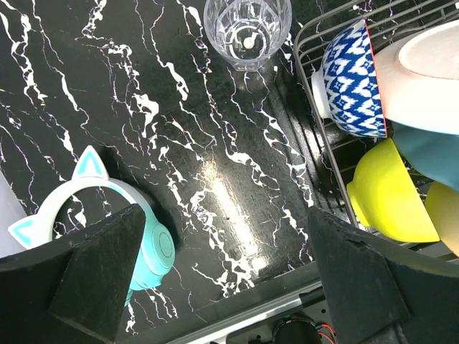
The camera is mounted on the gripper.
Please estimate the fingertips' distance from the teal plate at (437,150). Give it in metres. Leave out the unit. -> 0.208
